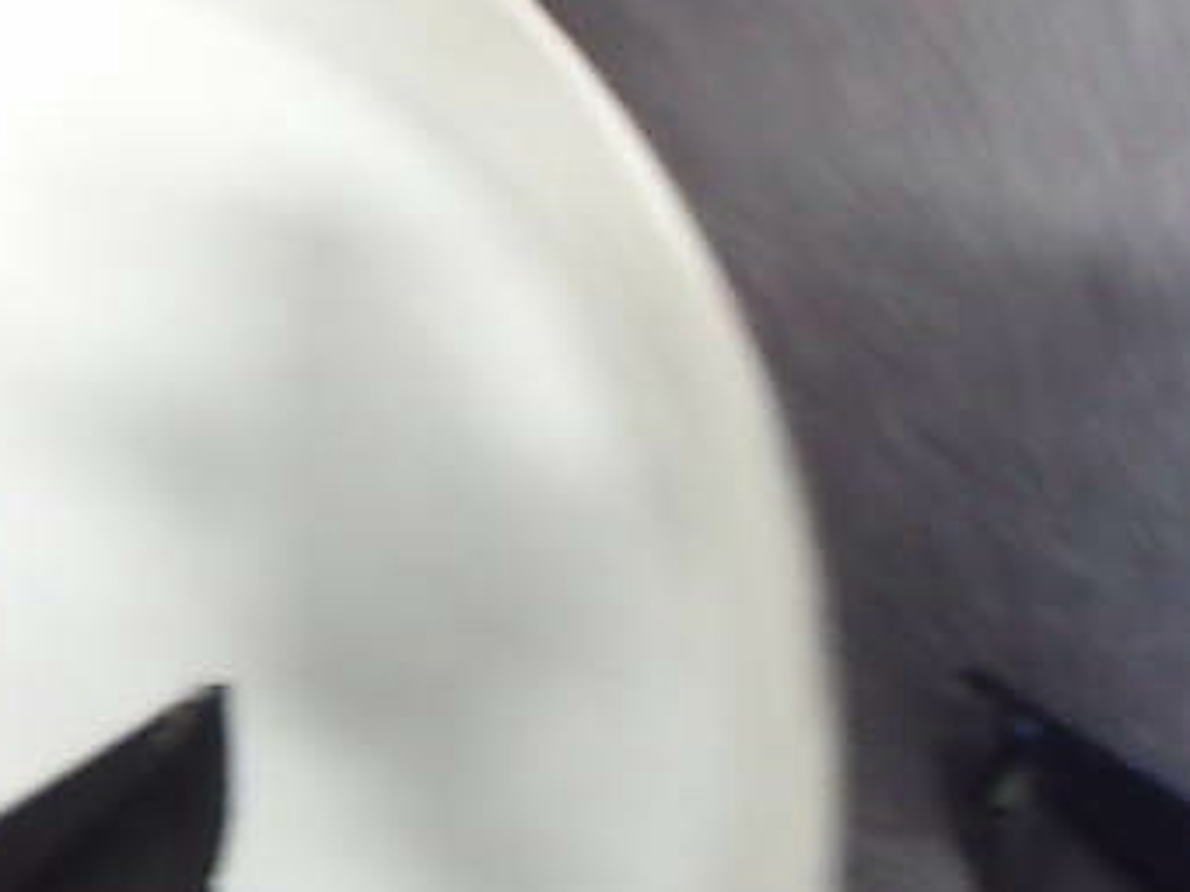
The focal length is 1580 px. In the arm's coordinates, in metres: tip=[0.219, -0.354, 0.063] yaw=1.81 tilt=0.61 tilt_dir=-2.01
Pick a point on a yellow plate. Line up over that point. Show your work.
Yellow plate: pixel (78, 550)
Spot straight below the gripper: (592, 732)
Error right in the picture ≈ -0.095 m
Error up in the picture ≈ 0.010 m
Picture right, in the arm's axes = (cos(yaw), sin(yaw)) = (cos(1.81), sin(1.81)) = (-0.237, 0.972)
Picture up, in the arm's axes = (-sin(yaw), cos(yaw)) = (-0.972, -0.237)
Move = error right * picture right + error up * picture up = -0.095 * (-0.237, 0.972) + 0.010 * (-0.972, -0.237) = (0.013, -0.095) m
Target = tip + move = (0.219, -0.354) + (0.013, -0.095) = (0.232, -0.449) m
Distance to move = sqrt(0.013^2 + (-0.095)^2) = 0.096 m
Already lined up (within 0.02 m)? 0.096 >= 0.02, so no
